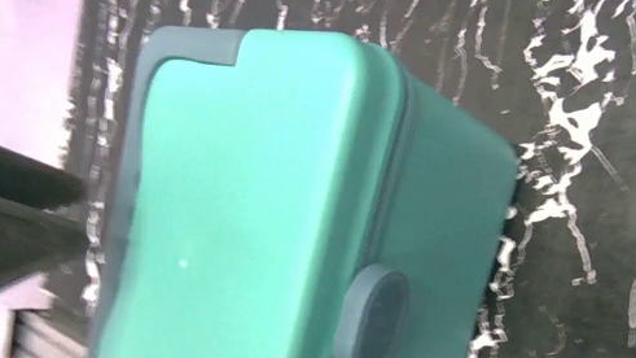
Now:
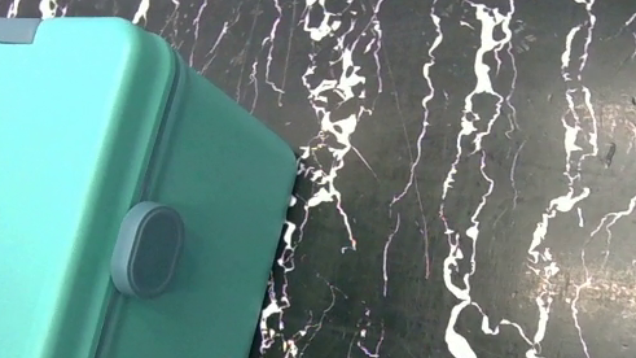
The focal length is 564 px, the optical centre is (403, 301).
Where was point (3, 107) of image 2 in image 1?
[205, 144]
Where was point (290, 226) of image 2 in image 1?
[508, 243]
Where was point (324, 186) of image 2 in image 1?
[553, 196]
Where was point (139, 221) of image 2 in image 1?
[366, 295]
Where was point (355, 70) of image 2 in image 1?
[600, 42]
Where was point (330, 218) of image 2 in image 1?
[560, 239]
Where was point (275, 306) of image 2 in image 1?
[487, 339]
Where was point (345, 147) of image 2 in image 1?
[582, 147]
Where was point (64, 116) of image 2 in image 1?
[276, 165]
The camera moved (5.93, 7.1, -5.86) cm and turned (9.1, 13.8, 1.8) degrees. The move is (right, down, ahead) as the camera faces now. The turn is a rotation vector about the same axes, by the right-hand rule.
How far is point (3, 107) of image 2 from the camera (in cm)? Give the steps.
Same point in image 1: (205, 144)
Lens distortion: too large to triangulate
Estimated depth ≈ 28.1 cm
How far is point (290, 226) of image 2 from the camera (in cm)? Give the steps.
Same point in image 1: (508, 243)
Lens distortion: small
With the camera's turn undone = (508, 243) rotated by (-9.1, -13.8, -1.8) degrees = (370, 332)
Parallax in y = 332 - 226 = 106 px
Pixels from centre = 332 - 301 = 31 px
Depth = (focal length × move down - pixels from centre × move ahead) / parallax = (564 × 7.1 - 31 × (-5.86)) / 106 = (4004.4 - (-181.66)) / 106 = 4186.06 / 106 = 39.5 cm
